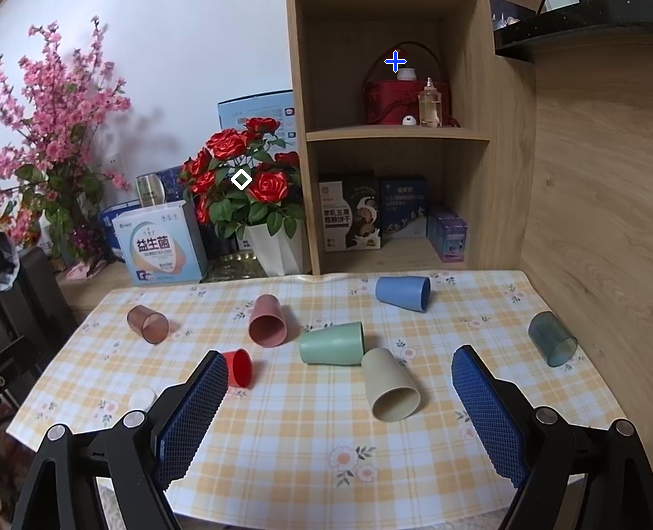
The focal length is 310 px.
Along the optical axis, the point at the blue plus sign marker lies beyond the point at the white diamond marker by 179 millimeters.
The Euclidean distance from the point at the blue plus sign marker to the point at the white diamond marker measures 596 millimeters.
